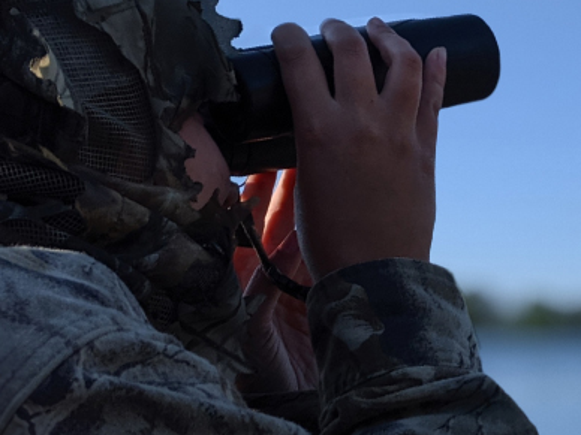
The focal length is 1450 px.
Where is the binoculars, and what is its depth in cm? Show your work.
Pixel: (270, 102)
Opposite edges: (210, 129), (494, 39)
Span in the image = √((494 - 210)² + (129 - 39)²) = 298 px
Real span ≈ 16.5 cm
Distance from the camera = focal length · real span / span in the image = 1450 · 16.5 / 298 = 80.3 cm
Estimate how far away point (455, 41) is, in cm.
84.0
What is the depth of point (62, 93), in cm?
66.6
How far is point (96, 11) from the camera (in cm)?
69.0
